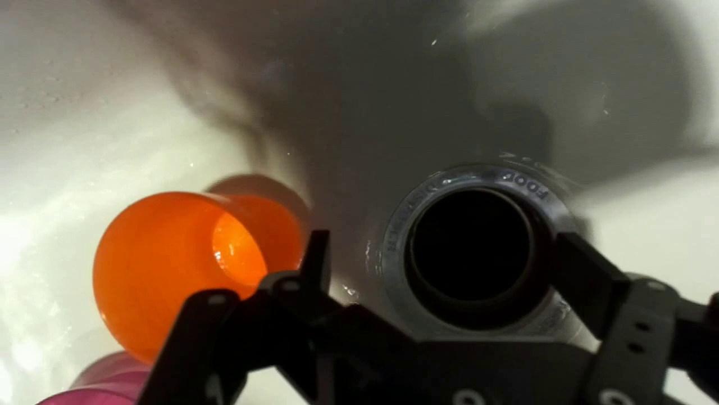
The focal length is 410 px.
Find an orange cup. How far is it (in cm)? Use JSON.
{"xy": [163, 270], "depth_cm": 19.9}
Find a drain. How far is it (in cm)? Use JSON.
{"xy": [472, 253], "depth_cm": 24.4}
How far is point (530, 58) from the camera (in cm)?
22.4
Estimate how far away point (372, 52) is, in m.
0.234
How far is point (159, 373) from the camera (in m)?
0.083
